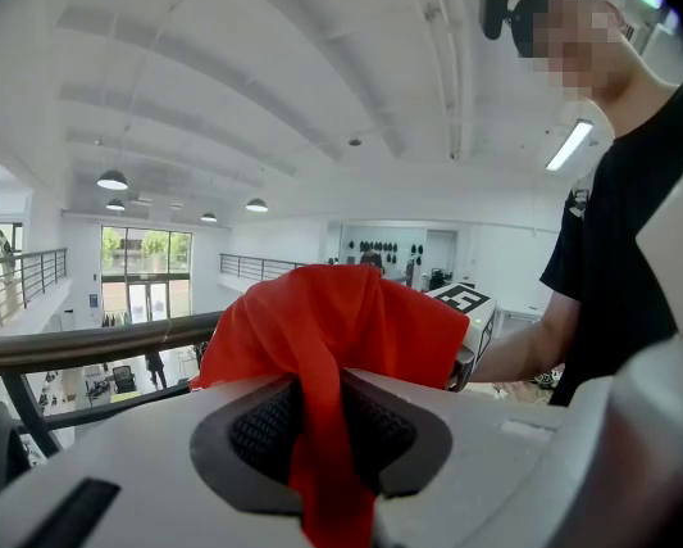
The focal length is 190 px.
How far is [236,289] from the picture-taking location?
656.2 centimetres

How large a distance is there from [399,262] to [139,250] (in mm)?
8999

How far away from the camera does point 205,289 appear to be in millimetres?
6507

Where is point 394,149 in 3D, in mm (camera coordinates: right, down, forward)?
(1133, -2553, 3575)

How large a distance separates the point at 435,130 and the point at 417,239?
3303 mm

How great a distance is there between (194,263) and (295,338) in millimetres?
8159

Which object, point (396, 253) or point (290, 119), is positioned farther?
point (396, 253)

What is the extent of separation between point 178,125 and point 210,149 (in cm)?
105.3

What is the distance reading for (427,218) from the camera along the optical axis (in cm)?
388.6

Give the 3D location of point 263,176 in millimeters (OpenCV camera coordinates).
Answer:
(-2305, -2959, 5155)

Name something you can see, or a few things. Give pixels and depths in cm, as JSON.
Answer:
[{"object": "red clothing", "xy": [327, 366], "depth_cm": 10.7}]

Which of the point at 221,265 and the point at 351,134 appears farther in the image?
the point at 221,265

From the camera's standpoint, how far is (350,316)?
0.12 meters

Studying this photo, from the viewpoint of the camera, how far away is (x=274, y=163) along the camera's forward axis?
444.3cm

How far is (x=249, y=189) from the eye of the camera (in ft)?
18.57

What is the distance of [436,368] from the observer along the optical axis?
0.13 meters

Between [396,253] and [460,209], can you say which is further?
[396,253]

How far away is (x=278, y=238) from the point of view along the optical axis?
18.916 feet
